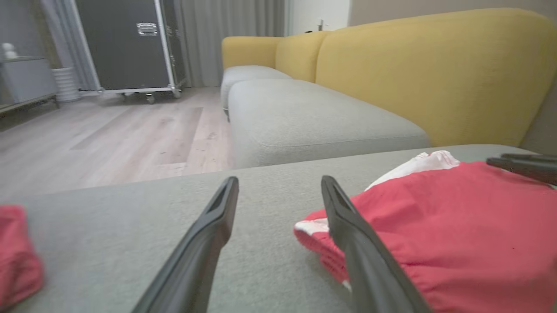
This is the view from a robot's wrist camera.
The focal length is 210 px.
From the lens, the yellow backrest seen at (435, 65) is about 64.8 cm away.
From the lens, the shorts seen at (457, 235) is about 17.6 cm away.
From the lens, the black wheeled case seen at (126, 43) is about 192.6 cm away.
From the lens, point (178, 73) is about 239.6 cm away.
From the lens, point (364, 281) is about 6.4 cm away.
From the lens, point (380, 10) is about 128.9 cm away.
